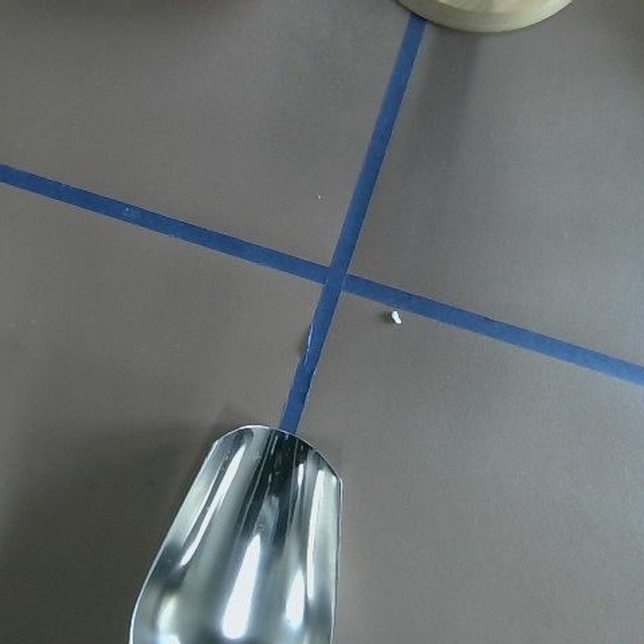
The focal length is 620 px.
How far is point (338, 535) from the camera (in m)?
0.34
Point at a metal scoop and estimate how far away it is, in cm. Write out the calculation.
Pixel: (242, 573)
Opposite edges: (168, 535), (338, 535)
Span in pixels = 338 - 168 = 170 px
Physical span ≈ 9.0 cm
Depth = focal length · physical span / span in pixels = 620 · 9.0 / 170 = 32.8 cm
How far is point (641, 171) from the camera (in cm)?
34.8
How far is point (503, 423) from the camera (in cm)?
34.1
